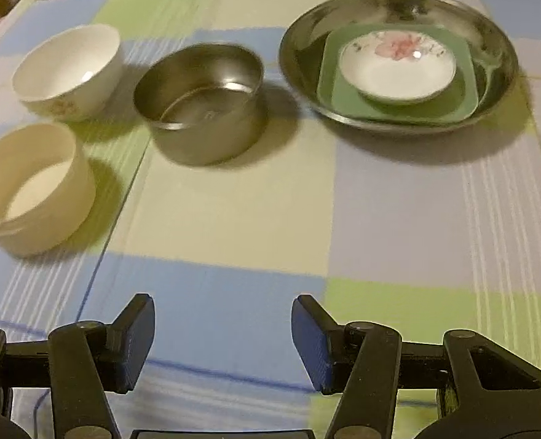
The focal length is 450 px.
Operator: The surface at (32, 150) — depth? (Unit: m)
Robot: About 0.389 m.
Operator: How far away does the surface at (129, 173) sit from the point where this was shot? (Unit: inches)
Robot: About 15.0 in.
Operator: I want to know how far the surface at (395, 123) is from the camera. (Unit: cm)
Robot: About 33.2 cm.
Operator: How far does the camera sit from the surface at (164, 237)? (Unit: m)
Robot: About 0.335 m.
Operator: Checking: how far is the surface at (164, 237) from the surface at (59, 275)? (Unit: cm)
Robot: About 9.1 cm.
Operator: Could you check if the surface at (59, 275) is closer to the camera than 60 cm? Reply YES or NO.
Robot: YES.
